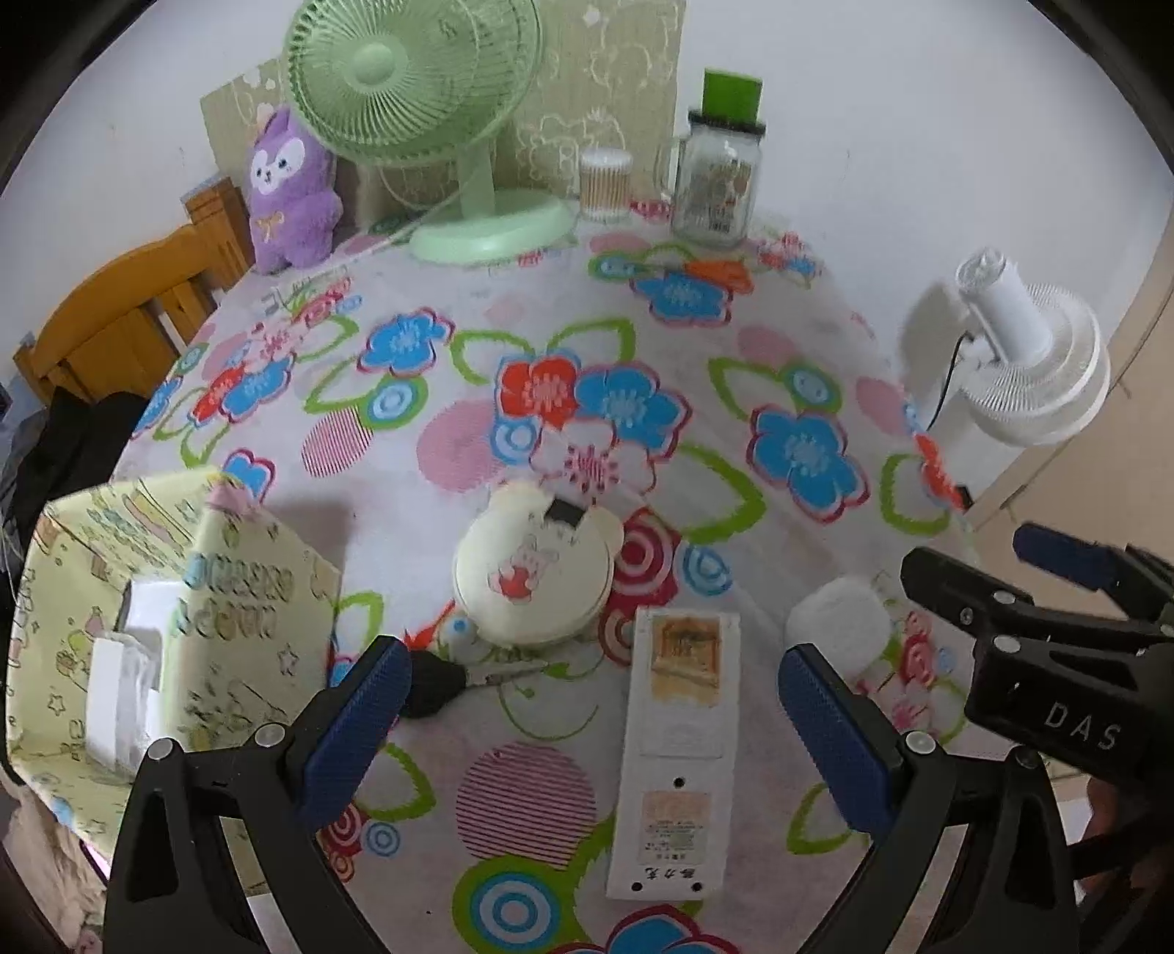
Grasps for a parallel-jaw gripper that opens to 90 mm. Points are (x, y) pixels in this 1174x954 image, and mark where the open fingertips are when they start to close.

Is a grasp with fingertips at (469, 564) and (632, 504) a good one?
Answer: No

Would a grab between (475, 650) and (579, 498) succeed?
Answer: Yes

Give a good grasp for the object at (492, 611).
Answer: [[449, 591], [635, 545]]

